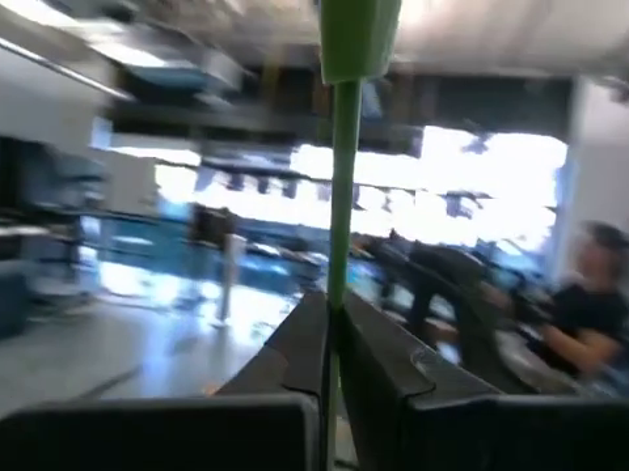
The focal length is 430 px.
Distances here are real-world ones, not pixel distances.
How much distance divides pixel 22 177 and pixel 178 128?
1643 mm

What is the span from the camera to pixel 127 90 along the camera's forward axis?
4.444 metres

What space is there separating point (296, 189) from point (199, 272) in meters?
1.334

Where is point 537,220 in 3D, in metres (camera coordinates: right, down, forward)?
(1.965, -0.131, 3.830)

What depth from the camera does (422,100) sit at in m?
4.165

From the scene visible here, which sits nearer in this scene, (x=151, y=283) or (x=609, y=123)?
(x=609, y=123)

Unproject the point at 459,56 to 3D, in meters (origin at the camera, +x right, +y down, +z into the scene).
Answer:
(1.276, -1.585, 3.823)

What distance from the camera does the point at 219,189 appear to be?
4424 millimetres

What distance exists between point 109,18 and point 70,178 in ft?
4.710

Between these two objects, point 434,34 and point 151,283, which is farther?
point 151,283

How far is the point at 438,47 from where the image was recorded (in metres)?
3.751

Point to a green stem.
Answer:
(341, 249)

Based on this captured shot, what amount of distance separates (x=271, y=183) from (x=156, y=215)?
1.250 meters

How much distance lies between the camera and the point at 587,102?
145.80 inches

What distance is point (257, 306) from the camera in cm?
432.1

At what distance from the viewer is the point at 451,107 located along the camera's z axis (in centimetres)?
411.3

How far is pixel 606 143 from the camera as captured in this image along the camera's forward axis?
3.600 metres
